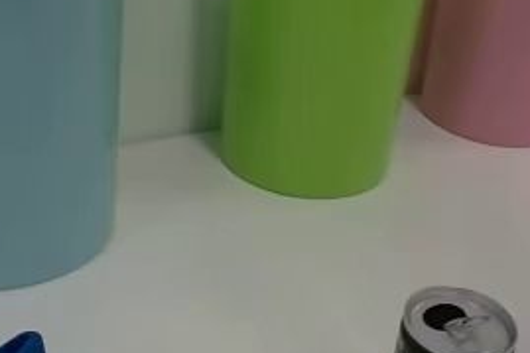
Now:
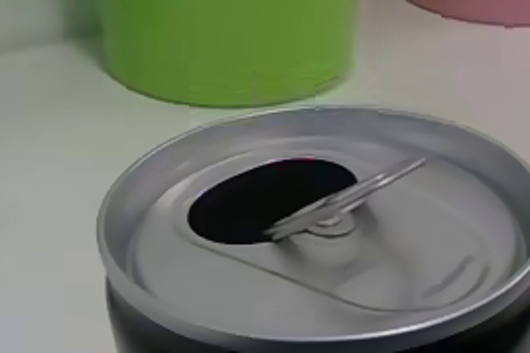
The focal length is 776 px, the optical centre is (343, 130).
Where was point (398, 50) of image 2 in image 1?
[420, 160]
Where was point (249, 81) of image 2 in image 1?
[323, 182]
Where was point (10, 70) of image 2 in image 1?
[159, 155]
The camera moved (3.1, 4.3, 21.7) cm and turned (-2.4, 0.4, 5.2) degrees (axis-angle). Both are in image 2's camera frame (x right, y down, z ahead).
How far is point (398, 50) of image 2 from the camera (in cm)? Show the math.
Same point in image 1: (420, 160)
Lens distortion: small
With the camera's turn undone = (420, 160) rotated by (2.4, -0.4, -5.2) degrees = (415, 121)
Shift in y = 121 − 50 = 71 px
Pixels from centre = 121 − 130 = -9 px
Depth = (focal length × move down − pixels from centre × move ahead) ÷ shift = (776 × 4.3 − (-9) × 21.7) ÷ 71 = (3336.8 − (-195.3)) ÷ 71 = 3532.1 ÷ 71 = 49.7 cm
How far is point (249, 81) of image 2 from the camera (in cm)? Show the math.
Same point in image 1: (323, 182)
Lens distortion: small
With the camera's turn undone = (323, 182) rotated by (2.4, -0.4, -5.2) degrees = (321, 151)
Shift in x = 321 − 249 = 72 px
Pixels from centre = 321 − 343 = -22 px
Depth = (focal length × move right − pixels from centre × move ahead) ÷ shift = (776 × 3.1 − (-22) × 21.7) ÷ 72 = (2405.6 − (-477.4)) ÷ 72 = 2883 ÷ 72 = 40.0 cm
